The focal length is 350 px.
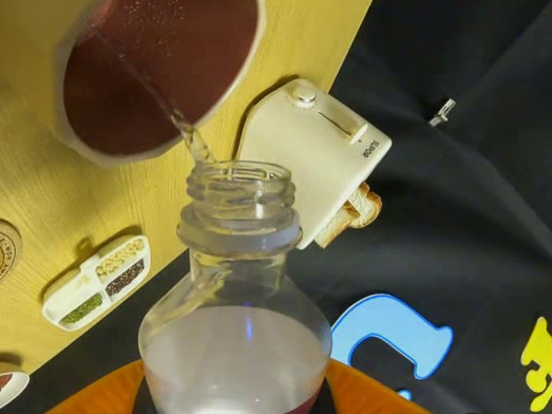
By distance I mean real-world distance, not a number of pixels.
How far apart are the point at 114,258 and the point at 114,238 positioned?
0.028 m

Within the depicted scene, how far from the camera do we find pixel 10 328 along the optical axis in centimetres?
27.2

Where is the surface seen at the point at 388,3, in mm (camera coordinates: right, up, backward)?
(384, 744, -887)

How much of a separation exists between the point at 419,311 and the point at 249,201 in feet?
2.593

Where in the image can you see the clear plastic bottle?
(235, 317)

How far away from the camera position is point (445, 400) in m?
0.642

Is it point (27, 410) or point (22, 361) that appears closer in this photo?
point (22, 361)

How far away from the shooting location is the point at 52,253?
0.882 feet

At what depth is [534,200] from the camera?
38.05 inches

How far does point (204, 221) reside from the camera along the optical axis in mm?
90

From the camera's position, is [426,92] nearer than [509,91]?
No

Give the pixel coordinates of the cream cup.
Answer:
(130, 48)

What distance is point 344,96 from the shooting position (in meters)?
1.048

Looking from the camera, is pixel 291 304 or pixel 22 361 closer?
pixel 291 304

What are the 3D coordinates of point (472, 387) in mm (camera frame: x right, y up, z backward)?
(528, -522, -672)

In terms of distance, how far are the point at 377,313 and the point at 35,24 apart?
781 millimetres

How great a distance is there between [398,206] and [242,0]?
2.719 feet

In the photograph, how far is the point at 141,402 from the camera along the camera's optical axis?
0.295 feet

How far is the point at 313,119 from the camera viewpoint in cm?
40.1
